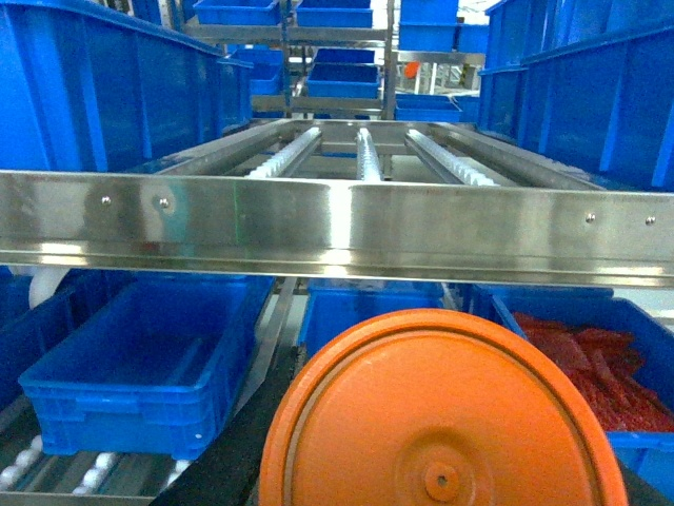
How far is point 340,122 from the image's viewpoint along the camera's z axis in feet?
4.170

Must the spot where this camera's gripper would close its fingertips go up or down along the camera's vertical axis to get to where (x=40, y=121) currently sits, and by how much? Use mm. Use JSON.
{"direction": "up", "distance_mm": 153}

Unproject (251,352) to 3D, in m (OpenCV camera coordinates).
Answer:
(-0.240, 0.230, 1.083)

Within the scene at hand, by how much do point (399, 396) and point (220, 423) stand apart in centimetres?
84.9

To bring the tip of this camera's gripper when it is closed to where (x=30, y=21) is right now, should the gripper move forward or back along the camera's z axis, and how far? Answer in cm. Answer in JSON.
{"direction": "forward", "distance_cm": 25.8}

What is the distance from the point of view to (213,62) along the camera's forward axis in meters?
0.772

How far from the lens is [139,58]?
1.606ft

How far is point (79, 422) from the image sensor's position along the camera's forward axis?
73.6cm

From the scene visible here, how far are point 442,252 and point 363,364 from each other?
371mm

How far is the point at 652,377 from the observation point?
3.111ft

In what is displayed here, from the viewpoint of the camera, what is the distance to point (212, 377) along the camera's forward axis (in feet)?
2.465

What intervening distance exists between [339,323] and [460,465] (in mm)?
1025

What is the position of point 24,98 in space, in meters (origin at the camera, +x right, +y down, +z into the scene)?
(-0.289, -0.149, 0.381)

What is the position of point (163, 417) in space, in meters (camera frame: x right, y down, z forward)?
(-0.310, 0.266, 0.723)

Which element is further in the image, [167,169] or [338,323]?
[338,323]

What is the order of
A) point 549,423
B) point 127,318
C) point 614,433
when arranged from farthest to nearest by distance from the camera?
1. point 127,318
2. point 614,433
3. point 549,423

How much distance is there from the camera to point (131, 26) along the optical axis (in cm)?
45.7

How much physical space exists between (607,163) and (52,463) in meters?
1.008

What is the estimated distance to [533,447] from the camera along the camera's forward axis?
0.066 m

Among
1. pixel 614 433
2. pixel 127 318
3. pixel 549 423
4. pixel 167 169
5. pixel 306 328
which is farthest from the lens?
pixel 127 318

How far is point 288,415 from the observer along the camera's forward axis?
67 mm

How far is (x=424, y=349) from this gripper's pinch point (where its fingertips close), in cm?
3.8

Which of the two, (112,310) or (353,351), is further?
(112,310)

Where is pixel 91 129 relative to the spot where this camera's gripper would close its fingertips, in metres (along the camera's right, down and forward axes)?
(-0.264, -0.157, 0.321)

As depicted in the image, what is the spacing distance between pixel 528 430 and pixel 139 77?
560 mm

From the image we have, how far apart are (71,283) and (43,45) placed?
88.4cm
